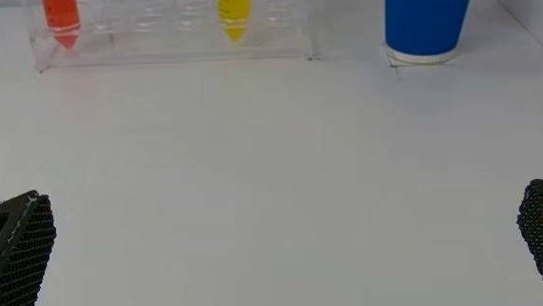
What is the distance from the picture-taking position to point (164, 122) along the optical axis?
0.45m

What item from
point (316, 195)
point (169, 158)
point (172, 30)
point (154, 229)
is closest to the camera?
point (154, 229)

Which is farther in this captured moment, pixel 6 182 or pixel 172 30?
pixel 172 30

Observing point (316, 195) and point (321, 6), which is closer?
point (316, 195)

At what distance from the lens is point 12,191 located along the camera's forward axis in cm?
37.8

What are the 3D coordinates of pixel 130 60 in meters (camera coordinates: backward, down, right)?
(-0.543, -0.078, -0.122)

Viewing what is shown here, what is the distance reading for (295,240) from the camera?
33.3cm

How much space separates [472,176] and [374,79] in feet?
0.47

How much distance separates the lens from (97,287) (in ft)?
1.00

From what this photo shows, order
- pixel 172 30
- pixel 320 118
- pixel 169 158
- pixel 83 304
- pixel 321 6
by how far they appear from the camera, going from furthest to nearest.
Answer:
1. pixel 321 6
2. pixel 172 30
3. pixel 320 118
4. pixel 169 158
5. pixel 83 304

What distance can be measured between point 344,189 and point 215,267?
0.10m

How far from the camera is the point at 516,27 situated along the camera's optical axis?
1.908 ft

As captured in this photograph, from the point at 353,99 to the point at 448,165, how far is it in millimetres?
104

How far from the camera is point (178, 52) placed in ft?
1.79

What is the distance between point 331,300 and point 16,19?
500 mm

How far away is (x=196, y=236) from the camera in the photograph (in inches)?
13.28

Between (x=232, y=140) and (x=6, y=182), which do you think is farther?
(x=232, y=140)

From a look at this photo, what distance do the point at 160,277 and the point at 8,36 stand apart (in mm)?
397

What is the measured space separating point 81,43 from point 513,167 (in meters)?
0.37

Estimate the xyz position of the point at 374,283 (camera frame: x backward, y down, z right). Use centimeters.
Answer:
(-30.4, 6.5, 5.1)

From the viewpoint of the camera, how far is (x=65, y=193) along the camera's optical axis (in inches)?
14.80

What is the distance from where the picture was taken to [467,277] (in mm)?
306

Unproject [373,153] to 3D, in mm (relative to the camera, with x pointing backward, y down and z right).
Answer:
(-406, 2, 65)
